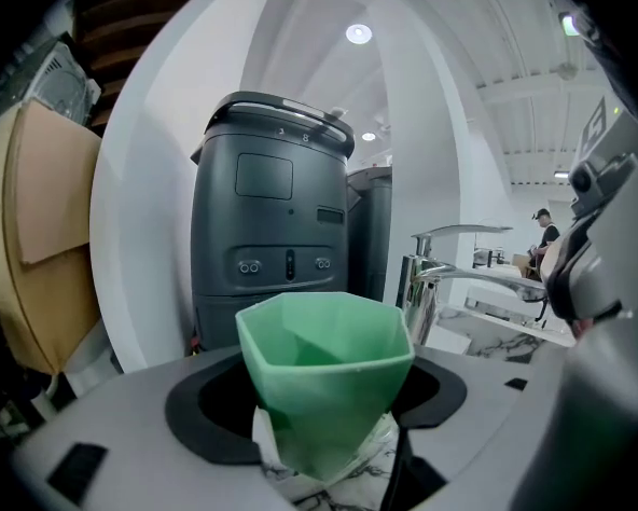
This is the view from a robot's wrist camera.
Which is the more distant of the surface at (x=245, y=215) and the surface at (x=334, y=235)?
surface at (x=334, y=235)

Which is the more distant of the surface at (x=317, y=166) and the surface at (x=206, y=197)?
surface at (x=317, y=166)

How far from the camera would you say the surface at (x=307, y=257) is, in cm?
49.6

